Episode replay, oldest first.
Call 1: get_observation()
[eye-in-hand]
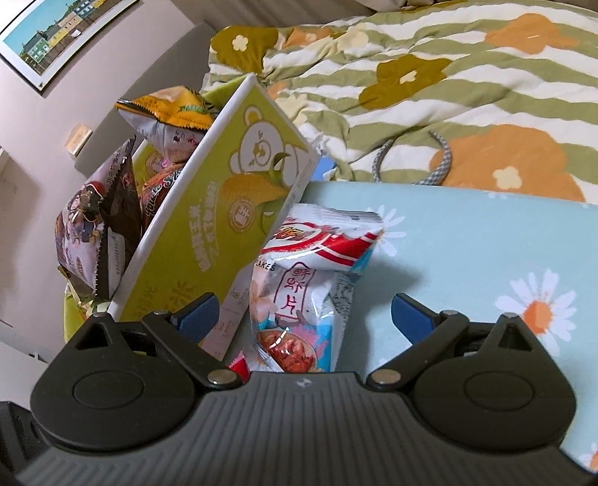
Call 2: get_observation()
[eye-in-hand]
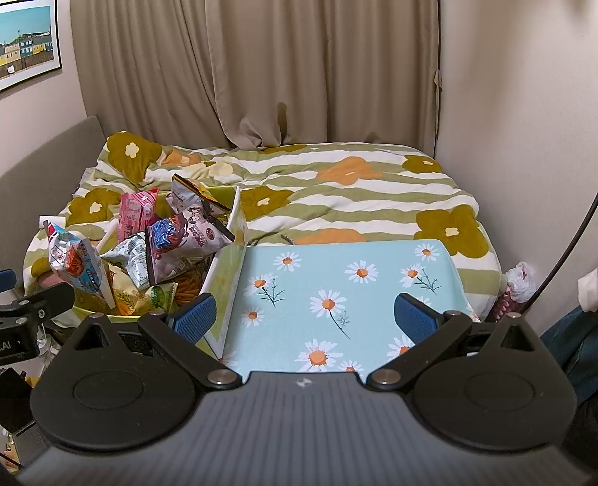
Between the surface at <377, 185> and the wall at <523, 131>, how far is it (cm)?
Approximately 64.4 cm
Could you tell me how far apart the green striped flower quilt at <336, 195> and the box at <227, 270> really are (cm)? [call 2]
Approximately 71.2 cm
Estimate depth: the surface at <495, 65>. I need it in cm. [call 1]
Approximately 41.9 cm
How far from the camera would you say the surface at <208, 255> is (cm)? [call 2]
Approximately 36.9 cm
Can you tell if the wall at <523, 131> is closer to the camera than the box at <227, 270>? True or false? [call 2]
False
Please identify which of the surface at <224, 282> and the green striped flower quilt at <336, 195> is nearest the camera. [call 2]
The surface at <224, 282>
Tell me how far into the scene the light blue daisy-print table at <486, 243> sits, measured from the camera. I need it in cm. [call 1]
Approximately 16.7 cm
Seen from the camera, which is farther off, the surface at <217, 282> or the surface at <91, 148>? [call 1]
The surface at <91, 148>
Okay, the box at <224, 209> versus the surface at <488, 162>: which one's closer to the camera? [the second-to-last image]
The box at <224, 209>
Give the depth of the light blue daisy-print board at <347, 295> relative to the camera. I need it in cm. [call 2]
Approximately 46.4 cm
